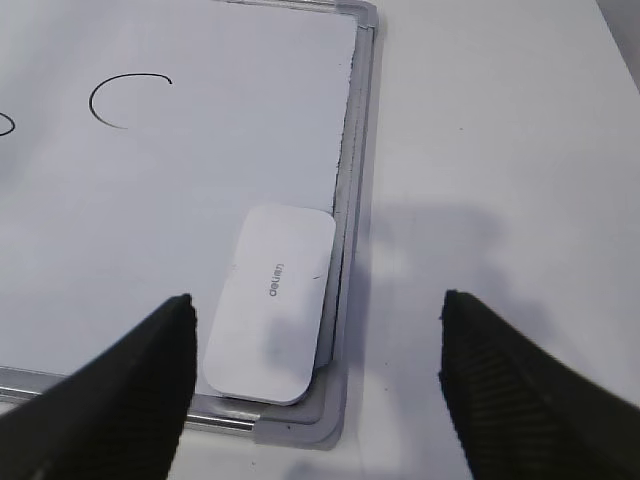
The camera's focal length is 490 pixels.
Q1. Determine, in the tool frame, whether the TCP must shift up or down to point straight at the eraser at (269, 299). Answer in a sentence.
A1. You'd move down.

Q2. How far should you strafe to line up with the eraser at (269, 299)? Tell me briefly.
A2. Should be 26 millimeters to the left.

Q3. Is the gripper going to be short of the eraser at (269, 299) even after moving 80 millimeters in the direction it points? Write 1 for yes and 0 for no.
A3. 1

